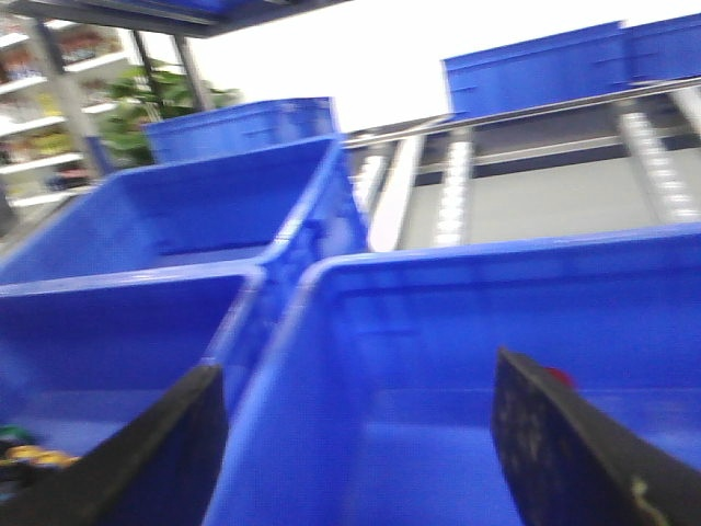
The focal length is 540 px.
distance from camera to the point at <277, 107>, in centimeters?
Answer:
167.9
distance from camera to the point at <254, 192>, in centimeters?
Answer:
85.7
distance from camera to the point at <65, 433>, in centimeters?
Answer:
63.8
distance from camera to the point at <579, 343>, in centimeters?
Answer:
45.9
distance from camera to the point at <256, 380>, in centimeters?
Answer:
38.5
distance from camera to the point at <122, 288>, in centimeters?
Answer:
56.0
